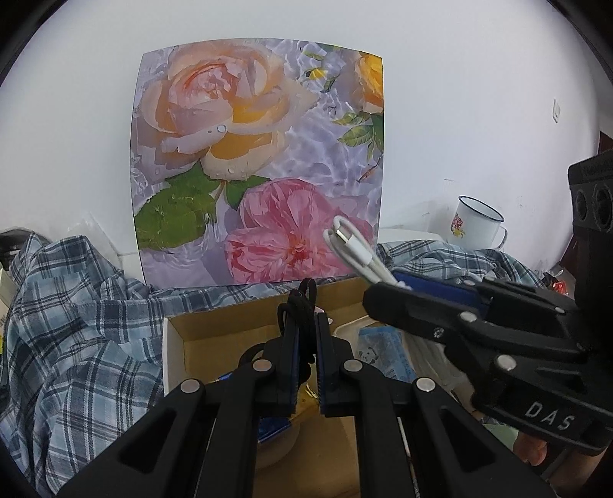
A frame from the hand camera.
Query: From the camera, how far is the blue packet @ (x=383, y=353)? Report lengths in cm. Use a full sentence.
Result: From where the picture was taken, the blue packet @ (x=383, y=353) is about 17.7 centimeters away.
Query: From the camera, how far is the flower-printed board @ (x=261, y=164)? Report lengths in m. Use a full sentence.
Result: The flower-printed board @ (x=261, y=164) has a depth from the camera of 0.230 meters.
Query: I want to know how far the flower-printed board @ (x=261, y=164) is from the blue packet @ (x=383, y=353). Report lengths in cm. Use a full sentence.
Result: The real-world distance between the flower-printed board @ (x=261, y=164) and the blue packet @ (x=383, y=353) is approximately 21.6 centimeters.
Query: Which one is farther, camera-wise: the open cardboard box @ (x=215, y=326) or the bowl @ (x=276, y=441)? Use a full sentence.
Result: Comparing how far the open cardboard box @ (x=215, y=326) and the bowl @ (x=276, y=441) are from the camera, the farther is the open cardboard box.
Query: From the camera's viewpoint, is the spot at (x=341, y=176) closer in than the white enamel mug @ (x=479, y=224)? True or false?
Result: True.
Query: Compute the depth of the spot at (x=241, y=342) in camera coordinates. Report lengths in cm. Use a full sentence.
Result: The spot at (x=241, y=342) has a depth from the camera of 20.3 centimeters.
